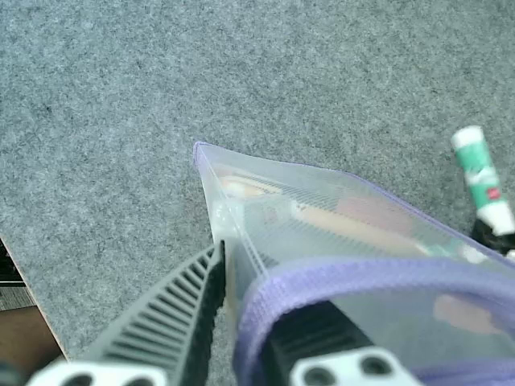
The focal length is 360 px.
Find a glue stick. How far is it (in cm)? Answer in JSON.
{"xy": [483, 178], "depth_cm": 28.4}
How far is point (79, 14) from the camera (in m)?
0.311
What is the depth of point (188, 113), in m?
0.302
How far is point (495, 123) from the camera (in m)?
0.315
